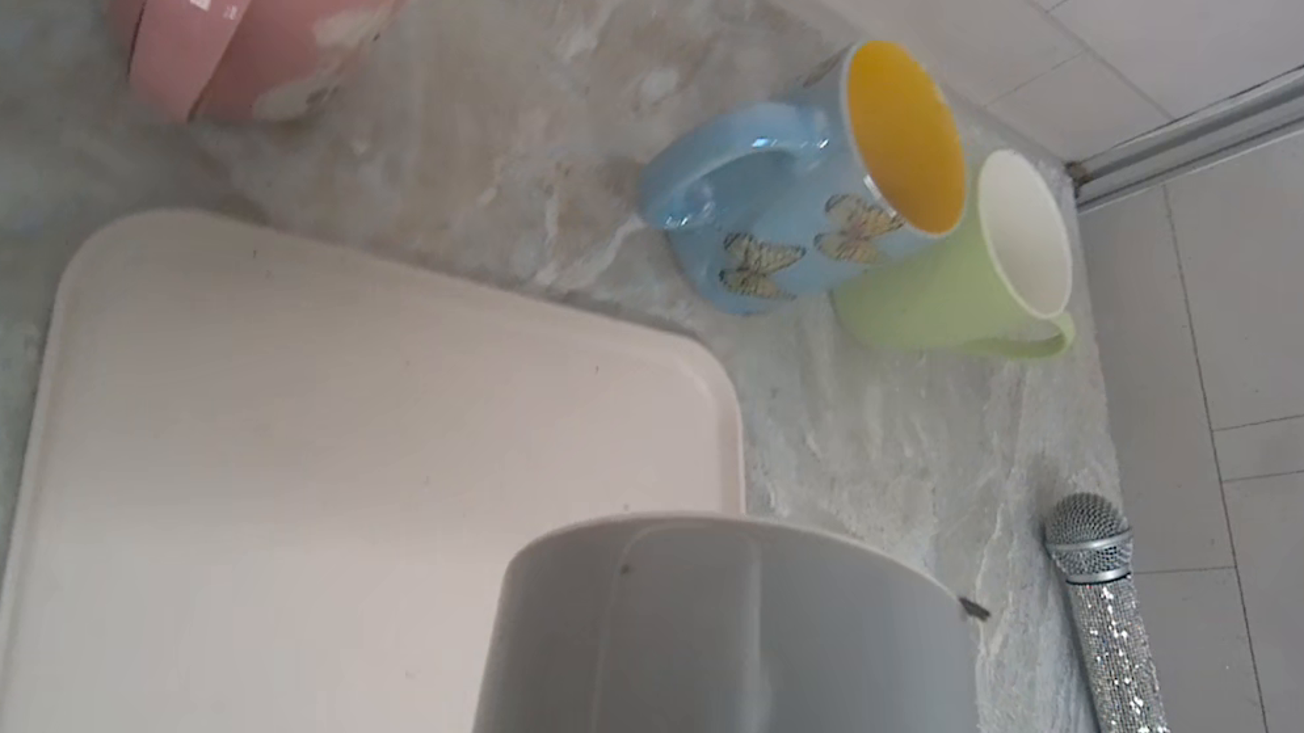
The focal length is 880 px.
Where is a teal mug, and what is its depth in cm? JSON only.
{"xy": [812, 185], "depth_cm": 34.7}
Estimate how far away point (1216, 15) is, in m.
0.593
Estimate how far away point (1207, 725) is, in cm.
64.4
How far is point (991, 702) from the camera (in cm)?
49.4
